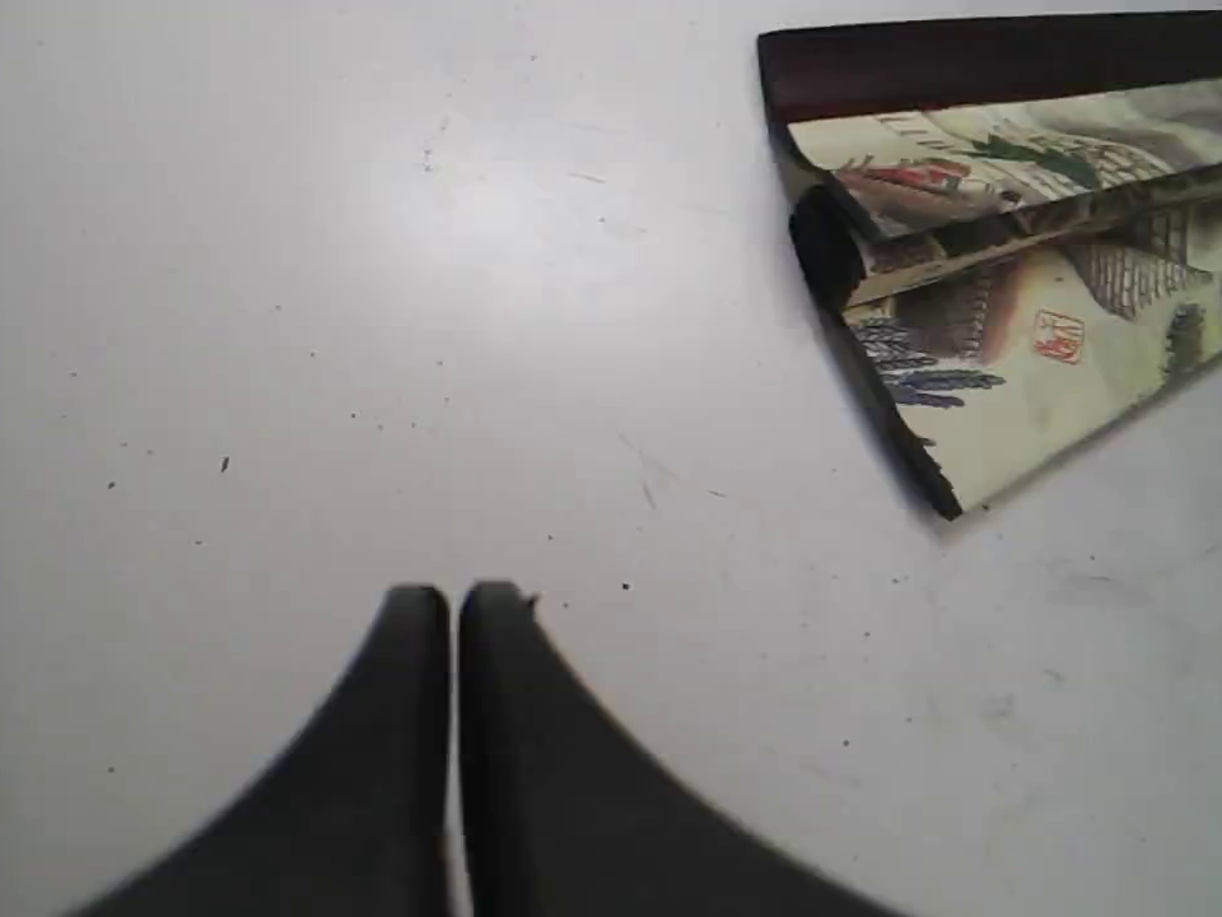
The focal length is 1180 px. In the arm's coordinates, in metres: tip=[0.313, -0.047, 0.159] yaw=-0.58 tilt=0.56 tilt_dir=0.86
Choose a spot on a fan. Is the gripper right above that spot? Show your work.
Fan: pixel (1015, 293)
Spot straight below the gripper: (400, 702)
Gap right in the picture ≈ 0.154 m
Gap up in the picture ≈ 0.104 m
Picture right, in the arm's axes = (cos(yaw), sin(yaw)) = (cos(-0.58), sin(-0.58)) = (0.836, -0.548)
Picture up, in the arm's axes = (-sin(yaw), cos(yaw)) = (0.548, 0.836)
Move = gap right × picture right + gap up × picture up = 0.154 × (0.836, -0.548) + 0.104 × (0.548, 0.836) = (0.186, 0.003) m
New position = tip + move = (0.313, -0.047) + (0.186, 0.003) = (0.499, -0.044) m
Distance to move = √(0.186² + 0.003²) = 0.186 m
Lined up (within 0.02 m)? 0.186 ≥ 0.02, so no
